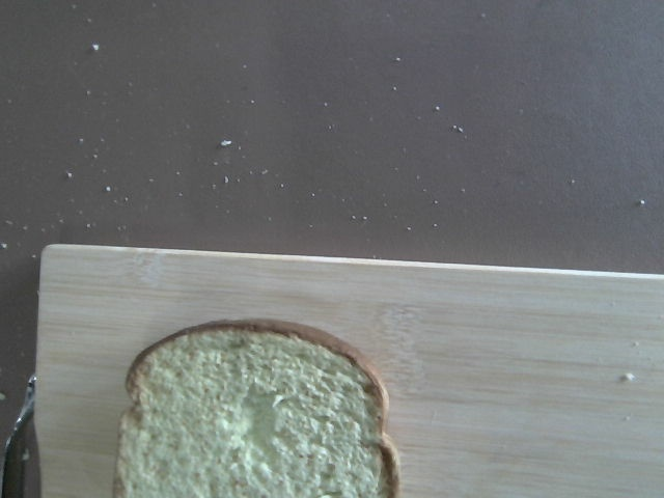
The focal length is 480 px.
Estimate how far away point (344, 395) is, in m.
0.186
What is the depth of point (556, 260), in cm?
20.5
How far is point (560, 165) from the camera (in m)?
0.205
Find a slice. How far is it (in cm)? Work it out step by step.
Location: (249, 414)
Edges: (129, 410), (383, 410)
Apparent size = 383 - 129 = 254 px
Actual size ≈ 10.2 cm
Depth = focal length × actual size / apparent size = 480 × 10.2 / 254 = 19.3 cm
